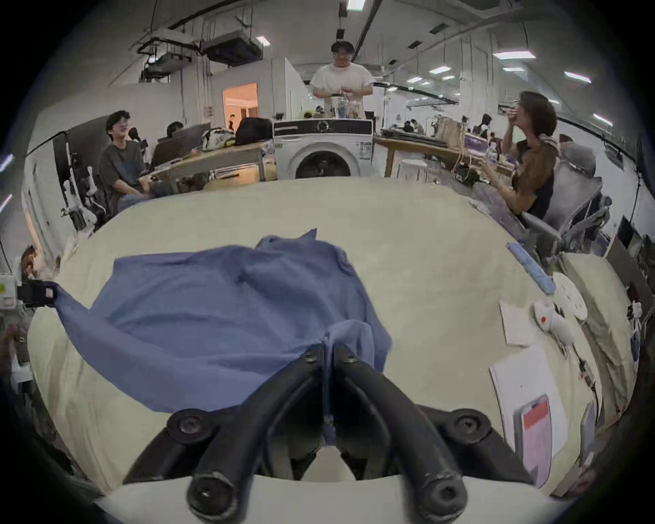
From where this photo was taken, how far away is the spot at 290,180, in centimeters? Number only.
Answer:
82.7
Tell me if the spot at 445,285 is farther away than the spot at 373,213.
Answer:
No.
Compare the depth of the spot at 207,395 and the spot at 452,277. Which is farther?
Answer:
spot at 452,277
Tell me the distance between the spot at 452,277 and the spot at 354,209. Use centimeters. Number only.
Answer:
32.7
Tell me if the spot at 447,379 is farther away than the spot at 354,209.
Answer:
No.
